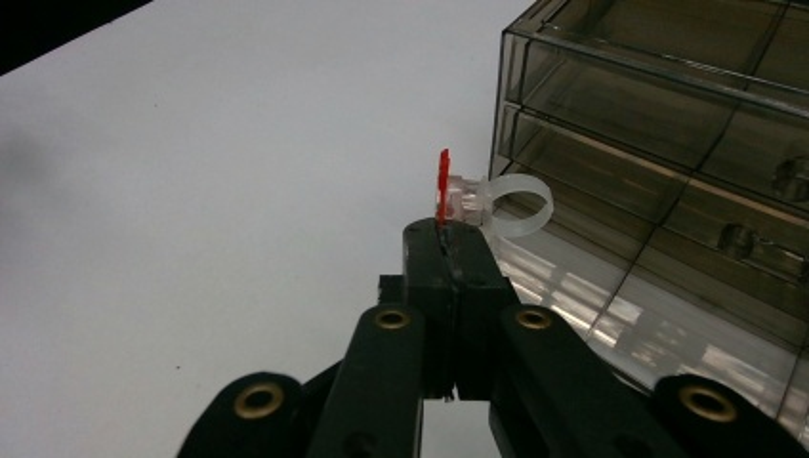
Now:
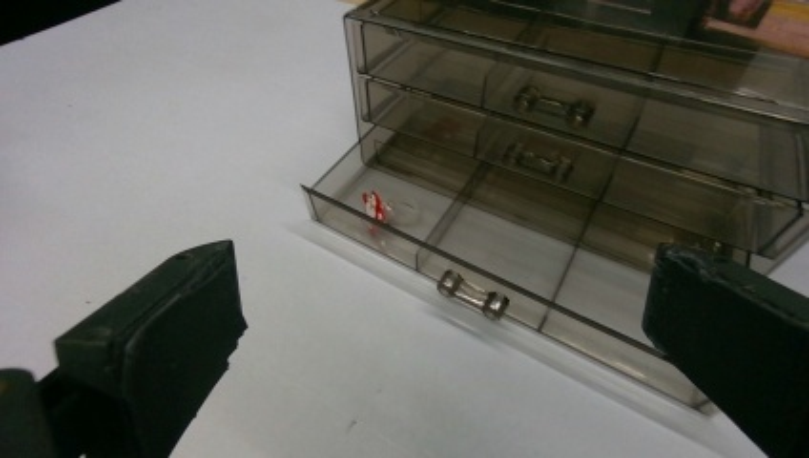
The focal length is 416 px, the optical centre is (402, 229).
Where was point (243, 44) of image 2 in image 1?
[335, 27]
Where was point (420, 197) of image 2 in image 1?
[565, 255]
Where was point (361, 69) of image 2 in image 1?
[512, 97]
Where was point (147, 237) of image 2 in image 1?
[238, 285]
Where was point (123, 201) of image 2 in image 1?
[211, 233]
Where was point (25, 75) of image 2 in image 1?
[113, 66]
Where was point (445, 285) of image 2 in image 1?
hidden
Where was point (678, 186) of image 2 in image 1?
out of view
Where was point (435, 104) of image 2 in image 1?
[621, 155]
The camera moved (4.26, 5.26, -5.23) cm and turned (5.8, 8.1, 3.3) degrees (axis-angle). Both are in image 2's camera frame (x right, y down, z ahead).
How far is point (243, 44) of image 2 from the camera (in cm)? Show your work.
Match in image 1: (335, 27)
Lens distortion: small
With the camera's turn undone = (335, 27) rotated by (-5.8, -8.1, -3.3) degrees = (267, 77)
Shift in y = 77 − 44 = 33 px
Pixels from centre = 77 − 229 = -152 px
Depth = (focal length × move down − pixels from centre × move ahead) / shift = (416 × 5.26 − (-152) × (-5.23)) / 33 = (2188.16 − 794.96) / 33 = 1393.2 / 33 = 42.2 cm
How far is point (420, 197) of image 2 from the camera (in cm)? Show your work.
Match in image 1: (565, 255)
Lens distortion: small
With the camera's turn undone = (565, 255) rotated by (-5.8, -8.1, -3.3) degrees = (504, 288)
Shift in y = 288 − 197 = 91 px
Pixels from centre = 288 − 229 = 59 px
Depth = (focal length × move down − pixels from centre × move ahead) / shift = (416 × 5.26 − 59 × (-5.23)) / 91 = (2188.16 − (-308.57)) / 91 = 2496.73 / 91 = 27.4 cm
